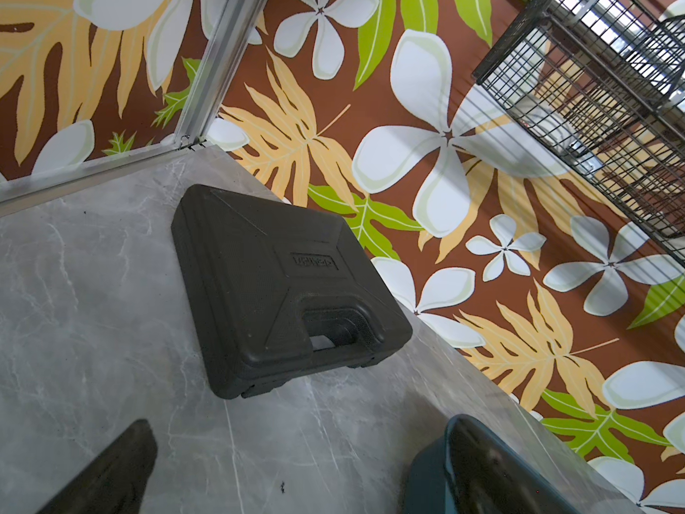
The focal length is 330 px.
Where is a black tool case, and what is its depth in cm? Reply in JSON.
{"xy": [294, 309], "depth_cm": 28.4}
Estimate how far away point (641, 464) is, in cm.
54.8
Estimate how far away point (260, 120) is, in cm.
52.7
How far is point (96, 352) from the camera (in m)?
0.238
